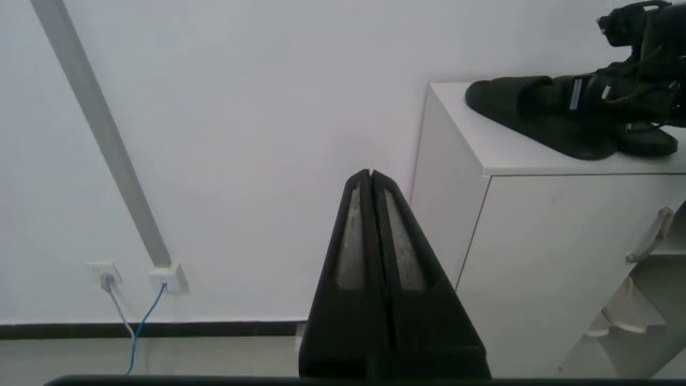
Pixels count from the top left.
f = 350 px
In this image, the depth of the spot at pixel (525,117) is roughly 383 millimetres.
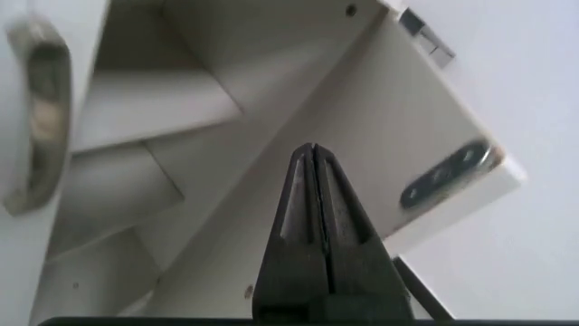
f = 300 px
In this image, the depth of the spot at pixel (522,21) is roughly 531 millimetres.
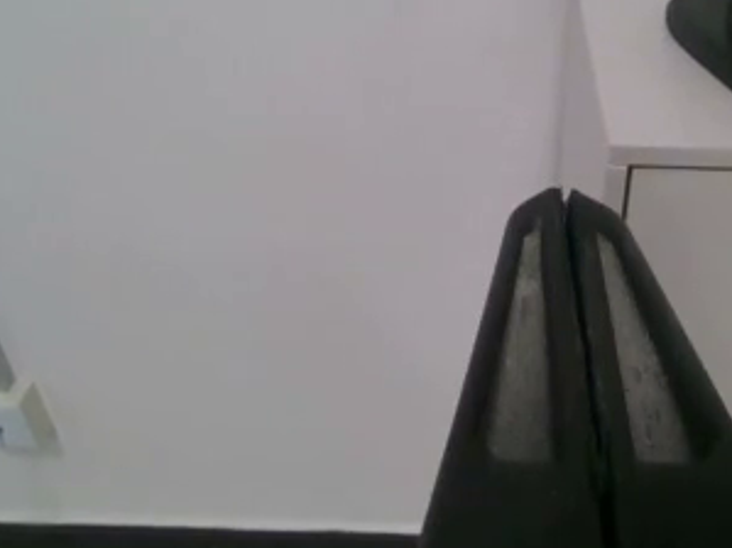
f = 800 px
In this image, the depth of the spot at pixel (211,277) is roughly 715 millimetres.
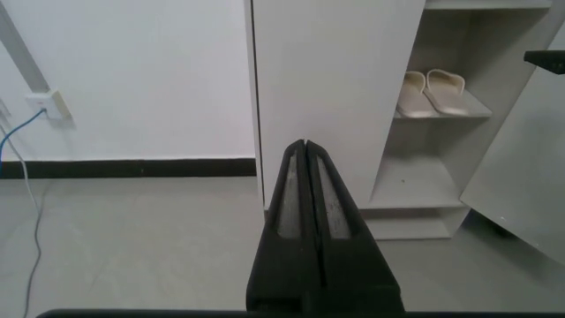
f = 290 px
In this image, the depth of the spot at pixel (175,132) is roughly 767 millimetres.
